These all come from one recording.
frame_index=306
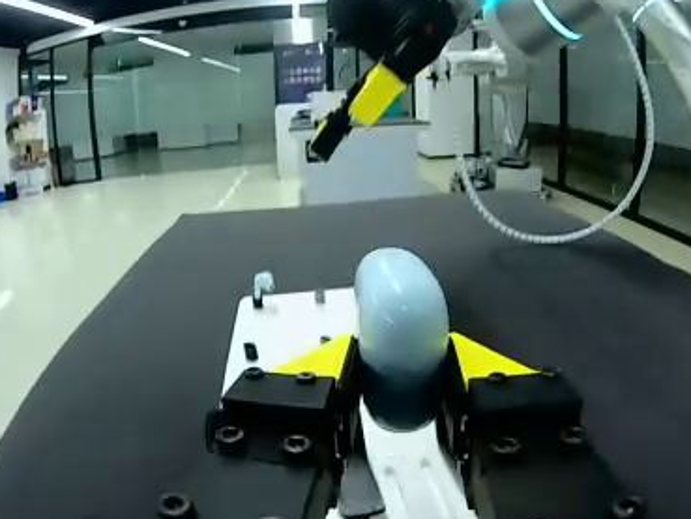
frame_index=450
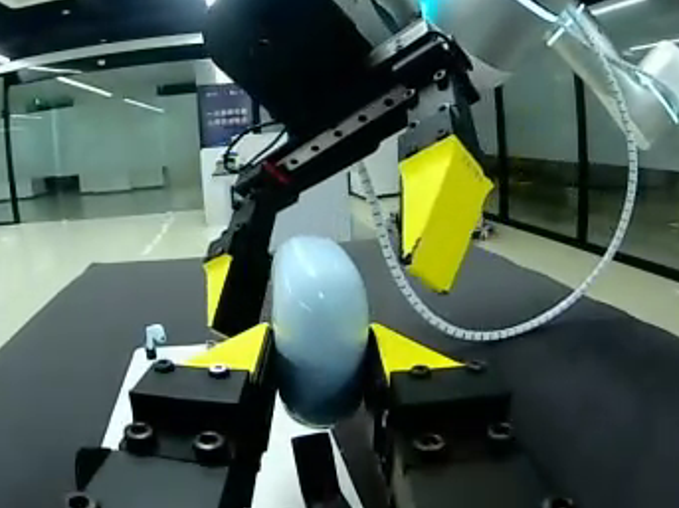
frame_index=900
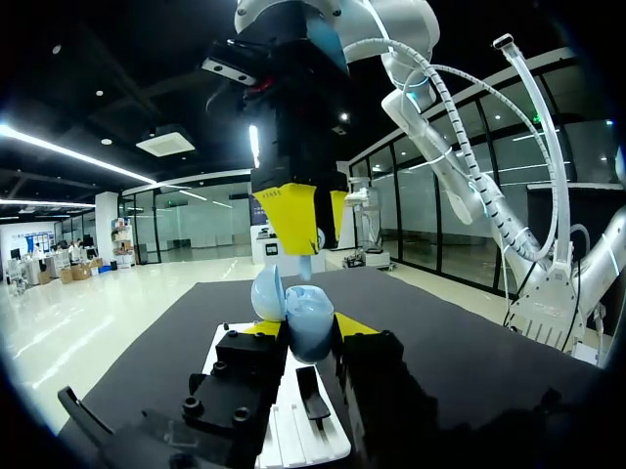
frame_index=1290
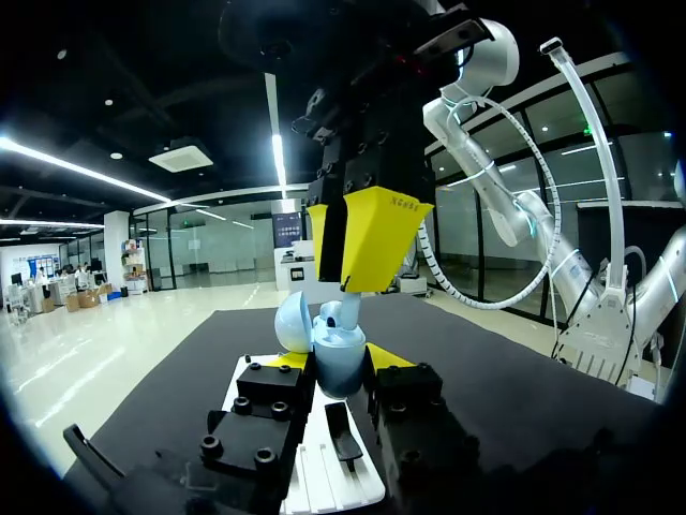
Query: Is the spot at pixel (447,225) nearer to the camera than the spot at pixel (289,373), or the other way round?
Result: the spot at pixel (289,373)
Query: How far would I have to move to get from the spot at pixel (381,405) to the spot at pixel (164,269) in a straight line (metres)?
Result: 6.04 m
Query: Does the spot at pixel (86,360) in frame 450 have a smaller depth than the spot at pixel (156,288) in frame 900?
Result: yes
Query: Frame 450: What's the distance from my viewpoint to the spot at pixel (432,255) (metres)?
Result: 0.11 m
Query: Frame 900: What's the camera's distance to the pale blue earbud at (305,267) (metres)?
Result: 0.12 m
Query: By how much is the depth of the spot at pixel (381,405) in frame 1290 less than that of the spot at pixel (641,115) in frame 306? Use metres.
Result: 2.03 m
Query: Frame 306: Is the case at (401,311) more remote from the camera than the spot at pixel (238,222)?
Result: no
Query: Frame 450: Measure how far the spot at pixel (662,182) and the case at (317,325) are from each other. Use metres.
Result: 2.73 m
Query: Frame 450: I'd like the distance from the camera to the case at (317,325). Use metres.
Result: 0.10 m
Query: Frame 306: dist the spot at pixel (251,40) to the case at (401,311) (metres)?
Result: 5.21 m
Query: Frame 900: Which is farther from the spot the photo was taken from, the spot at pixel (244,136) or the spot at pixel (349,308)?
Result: the spot at pixel (244,136)
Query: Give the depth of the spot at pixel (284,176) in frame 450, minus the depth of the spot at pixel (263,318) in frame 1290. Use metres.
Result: -0.41 m
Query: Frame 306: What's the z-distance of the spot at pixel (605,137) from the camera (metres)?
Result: 2.54 m
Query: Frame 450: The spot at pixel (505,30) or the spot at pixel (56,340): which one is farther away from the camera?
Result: the spot at pixel (56,340)
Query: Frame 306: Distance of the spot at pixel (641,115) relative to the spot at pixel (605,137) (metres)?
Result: 0.45 m
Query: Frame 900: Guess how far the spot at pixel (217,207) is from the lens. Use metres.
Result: 4.57 m
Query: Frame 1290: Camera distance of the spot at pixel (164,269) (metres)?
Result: 4.18 m
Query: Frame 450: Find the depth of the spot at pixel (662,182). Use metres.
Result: 1.96 m
